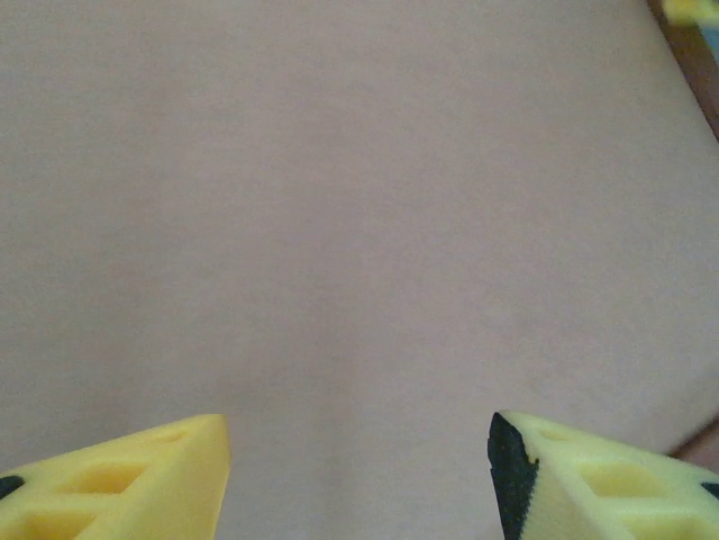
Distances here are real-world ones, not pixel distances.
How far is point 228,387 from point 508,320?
125mm

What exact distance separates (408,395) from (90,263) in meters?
0.135

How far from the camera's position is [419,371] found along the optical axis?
189 millimetres

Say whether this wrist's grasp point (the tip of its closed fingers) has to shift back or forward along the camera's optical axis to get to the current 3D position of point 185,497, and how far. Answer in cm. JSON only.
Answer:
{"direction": "back", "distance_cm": 1.9}

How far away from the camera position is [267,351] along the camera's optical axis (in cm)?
17.5

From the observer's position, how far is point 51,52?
6.77 inches

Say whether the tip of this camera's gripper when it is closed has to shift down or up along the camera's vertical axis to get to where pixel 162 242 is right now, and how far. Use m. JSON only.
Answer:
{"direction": "up", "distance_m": 0.046}

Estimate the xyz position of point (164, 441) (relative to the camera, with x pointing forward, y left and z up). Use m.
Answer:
(0.078, 0.034, -0.030)

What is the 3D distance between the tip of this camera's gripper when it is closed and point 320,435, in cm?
8.9

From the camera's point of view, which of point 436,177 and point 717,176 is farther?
point 717,176

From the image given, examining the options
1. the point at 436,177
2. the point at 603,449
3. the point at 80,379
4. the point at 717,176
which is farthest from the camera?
the point at 717,176

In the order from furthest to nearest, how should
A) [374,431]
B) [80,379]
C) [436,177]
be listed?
[436,177] > [374,431] > [80,379]

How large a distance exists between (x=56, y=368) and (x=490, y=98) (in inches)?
8.67

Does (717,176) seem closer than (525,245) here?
No

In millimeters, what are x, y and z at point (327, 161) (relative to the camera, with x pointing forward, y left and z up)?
(193, 12, 48)

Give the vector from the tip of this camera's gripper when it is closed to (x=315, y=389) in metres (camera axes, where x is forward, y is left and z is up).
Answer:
(0.084, 0.017, -0.013)

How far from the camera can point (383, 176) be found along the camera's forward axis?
0.198 meters

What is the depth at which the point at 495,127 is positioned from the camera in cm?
21.6

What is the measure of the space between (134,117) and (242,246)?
6.7cm

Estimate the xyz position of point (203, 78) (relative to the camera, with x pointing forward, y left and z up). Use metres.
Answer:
(0.185, 0.063, 0.081)

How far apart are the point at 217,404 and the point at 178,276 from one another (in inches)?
2.03

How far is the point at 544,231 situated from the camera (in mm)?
214

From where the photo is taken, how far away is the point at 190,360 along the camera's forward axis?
0.168m

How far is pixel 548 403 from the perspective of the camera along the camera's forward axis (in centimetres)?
20.1

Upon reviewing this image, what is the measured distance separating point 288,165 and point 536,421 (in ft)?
0.466

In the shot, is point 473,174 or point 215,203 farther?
point 473,174

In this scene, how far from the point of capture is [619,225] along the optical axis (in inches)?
8.86
